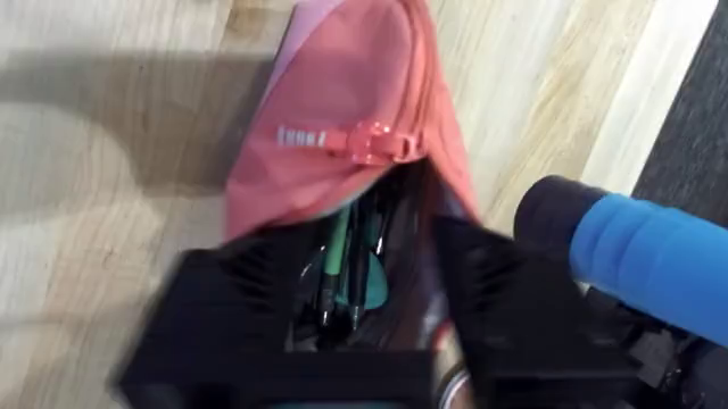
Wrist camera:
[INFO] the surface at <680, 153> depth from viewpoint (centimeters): 197.7
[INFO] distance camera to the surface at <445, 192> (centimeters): 20.7
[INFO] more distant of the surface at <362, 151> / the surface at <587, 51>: surface at <587, 51>
